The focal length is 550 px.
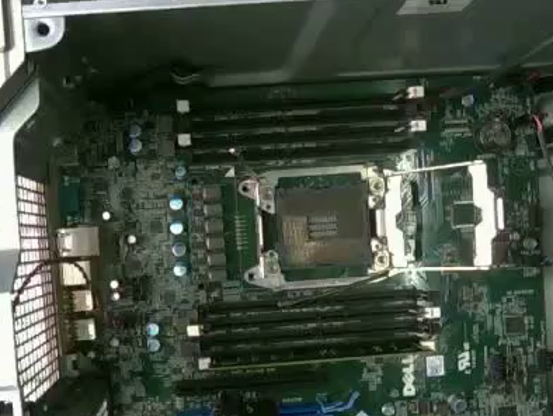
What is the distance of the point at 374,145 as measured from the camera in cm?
36.3

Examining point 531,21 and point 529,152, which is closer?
point 531,21

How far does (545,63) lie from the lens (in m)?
0.362

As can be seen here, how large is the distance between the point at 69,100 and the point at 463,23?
0.196 m

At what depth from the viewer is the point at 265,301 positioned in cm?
35.0

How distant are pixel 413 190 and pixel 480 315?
0.303 feet

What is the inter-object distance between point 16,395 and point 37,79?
0.121m

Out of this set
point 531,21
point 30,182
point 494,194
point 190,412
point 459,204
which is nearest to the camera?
point 30,182

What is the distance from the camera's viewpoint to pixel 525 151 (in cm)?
37.9

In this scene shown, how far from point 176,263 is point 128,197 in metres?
0.052

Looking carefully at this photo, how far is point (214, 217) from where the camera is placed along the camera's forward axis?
346 mm

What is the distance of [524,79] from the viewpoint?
0.383 meters

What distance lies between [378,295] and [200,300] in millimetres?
114

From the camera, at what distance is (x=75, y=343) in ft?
1.045

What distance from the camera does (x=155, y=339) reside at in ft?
1.115

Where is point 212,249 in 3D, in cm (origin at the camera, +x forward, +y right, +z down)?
(34.4, -4.0, 2.6)

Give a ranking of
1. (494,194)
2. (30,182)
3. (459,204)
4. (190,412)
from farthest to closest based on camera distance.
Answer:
(459,204) → (190,412) → (494,194) → (30,182)

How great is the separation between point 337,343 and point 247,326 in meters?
0.058

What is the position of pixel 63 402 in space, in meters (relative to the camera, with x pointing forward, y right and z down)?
(0.273, -0.112, 0.102)

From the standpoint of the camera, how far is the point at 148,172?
0.346 m

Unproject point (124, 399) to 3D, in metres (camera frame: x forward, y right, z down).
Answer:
(0.336, -0.097, 0.122)

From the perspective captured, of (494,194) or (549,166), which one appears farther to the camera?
(549,166)

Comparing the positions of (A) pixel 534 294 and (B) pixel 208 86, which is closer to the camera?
(B) pixel 208 86
